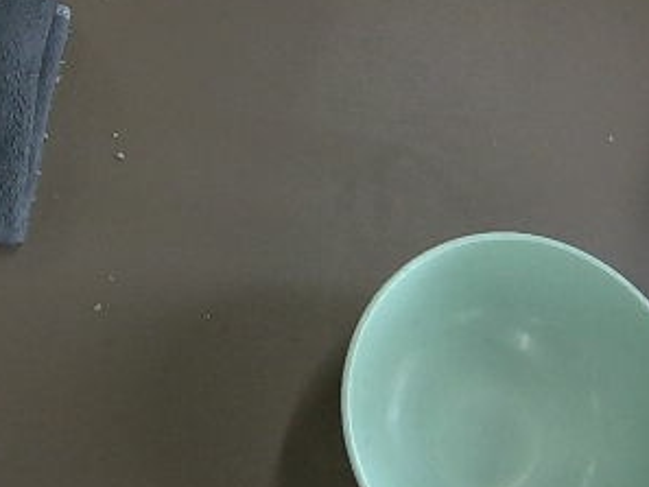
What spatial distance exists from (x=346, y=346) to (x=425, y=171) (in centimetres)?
8.9

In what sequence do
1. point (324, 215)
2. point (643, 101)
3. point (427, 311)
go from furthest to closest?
1. point (643, 101)
2. point (324, 215)
3. point (427, 311)

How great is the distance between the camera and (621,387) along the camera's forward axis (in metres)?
0.41

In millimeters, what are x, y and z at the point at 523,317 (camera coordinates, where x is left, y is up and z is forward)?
(-80, -29, 419)

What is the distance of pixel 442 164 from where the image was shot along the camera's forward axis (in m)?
0.47

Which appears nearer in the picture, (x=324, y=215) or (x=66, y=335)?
(x=66, y=335)

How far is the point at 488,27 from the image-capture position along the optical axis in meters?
0.49

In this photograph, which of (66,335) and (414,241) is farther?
(414,241)

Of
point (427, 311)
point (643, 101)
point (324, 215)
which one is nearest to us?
point (427, 311)

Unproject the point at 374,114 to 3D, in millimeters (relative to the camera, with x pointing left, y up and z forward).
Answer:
(-23, 60, 466)

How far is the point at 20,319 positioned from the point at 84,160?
7.4cm

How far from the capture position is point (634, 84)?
492mm

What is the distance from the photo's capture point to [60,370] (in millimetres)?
412

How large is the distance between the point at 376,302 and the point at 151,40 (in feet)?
0.56

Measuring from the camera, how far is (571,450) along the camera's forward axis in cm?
41.9

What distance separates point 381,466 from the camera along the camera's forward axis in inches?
15.35

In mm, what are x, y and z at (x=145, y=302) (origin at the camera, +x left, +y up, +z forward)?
(75, -25, 425)

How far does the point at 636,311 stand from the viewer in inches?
15.74

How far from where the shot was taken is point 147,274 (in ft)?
1.41

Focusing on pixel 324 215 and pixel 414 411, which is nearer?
pixel 414 411

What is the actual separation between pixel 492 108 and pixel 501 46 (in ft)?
0.11

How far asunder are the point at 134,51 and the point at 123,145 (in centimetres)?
4.7

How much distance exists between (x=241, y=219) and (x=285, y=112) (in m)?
0.06
